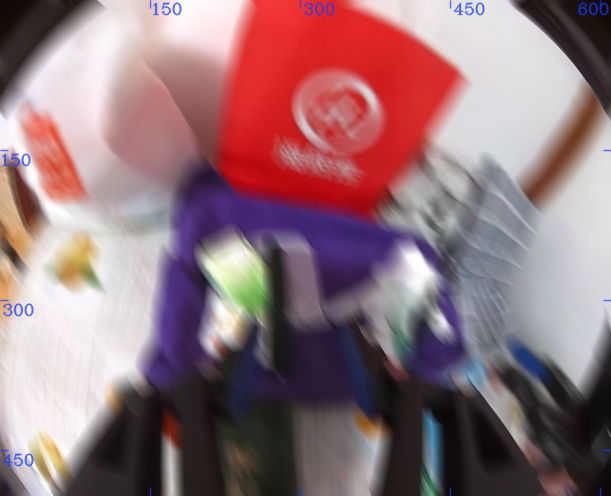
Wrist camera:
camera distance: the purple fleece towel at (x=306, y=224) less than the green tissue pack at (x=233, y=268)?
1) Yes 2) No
2)
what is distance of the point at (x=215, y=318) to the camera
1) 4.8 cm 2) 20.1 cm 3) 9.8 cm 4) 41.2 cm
2)
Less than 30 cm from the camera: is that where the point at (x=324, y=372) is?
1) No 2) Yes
2)
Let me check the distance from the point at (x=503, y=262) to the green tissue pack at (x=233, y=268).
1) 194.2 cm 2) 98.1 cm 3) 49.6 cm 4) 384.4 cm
3)
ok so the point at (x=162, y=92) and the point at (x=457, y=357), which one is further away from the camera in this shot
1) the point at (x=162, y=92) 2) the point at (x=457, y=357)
2)
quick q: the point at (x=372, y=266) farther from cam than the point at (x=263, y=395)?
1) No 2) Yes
2)
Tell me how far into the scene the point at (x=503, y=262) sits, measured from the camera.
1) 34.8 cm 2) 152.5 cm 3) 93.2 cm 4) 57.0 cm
1)
